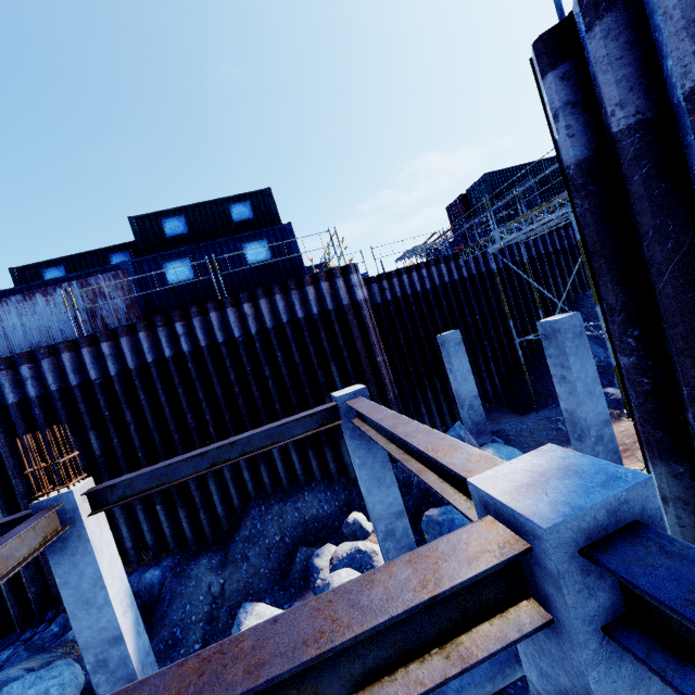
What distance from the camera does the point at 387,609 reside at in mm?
1490

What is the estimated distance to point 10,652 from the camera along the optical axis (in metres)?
8.45

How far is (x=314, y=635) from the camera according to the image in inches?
58.1

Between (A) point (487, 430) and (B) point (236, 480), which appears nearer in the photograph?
(B) point (236, 480)

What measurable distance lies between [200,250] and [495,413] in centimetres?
1422

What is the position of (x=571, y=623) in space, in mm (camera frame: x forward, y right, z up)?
(1479, 955, -1177)

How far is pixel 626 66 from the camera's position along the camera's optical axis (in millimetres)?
2797

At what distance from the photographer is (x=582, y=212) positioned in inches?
135

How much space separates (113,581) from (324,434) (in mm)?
6209

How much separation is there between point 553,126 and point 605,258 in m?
1.46

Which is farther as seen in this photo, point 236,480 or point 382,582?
point 236,480

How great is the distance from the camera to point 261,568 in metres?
8.91

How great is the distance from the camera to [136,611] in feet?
19.9

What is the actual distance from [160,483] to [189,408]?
4.49m

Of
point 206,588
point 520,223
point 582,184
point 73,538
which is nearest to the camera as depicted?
point 582,184

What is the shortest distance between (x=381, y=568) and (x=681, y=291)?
3248 millimetres

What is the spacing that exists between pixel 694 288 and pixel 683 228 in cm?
49

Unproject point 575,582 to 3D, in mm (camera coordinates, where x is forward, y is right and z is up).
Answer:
(1482, 971, -1003)

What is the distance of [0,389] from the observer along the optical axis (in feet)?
30.6

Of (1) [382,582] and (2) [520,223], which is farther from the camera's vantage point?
(2) [520,223]

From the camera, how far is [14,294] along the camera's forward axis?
1148cm

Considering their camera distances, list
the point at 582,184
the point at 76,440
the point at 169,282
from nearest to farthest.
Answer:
1. the point at 582,184
2. the point at 76,440
3. the point at 169,282

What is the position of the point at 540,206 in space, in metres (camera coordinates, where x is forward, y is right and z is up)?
(11.48, 6.37, 4.65)
